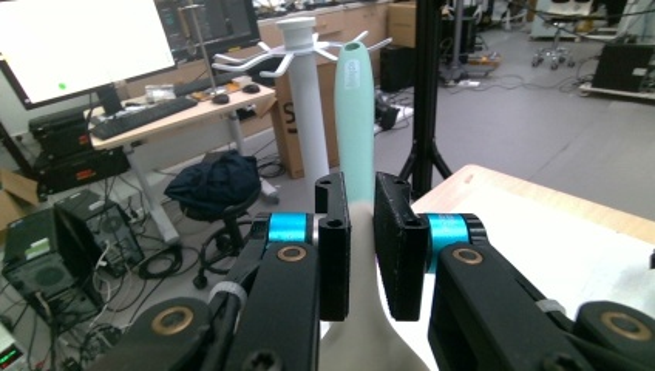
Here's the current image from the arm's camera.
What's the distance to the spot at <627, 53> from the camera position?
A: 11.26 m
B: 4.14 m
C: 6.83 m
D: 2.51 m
D: 2.51 m
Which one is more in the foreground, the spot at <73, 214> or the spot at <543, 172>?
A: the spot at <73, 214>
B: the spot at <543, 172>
A: the spot at <73, 214>
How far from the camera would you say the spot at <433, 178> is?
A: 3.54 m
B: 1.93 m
B: 1.93 m
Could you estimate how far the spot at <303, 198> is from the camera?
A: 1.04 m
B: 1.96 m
B: 1.96 m
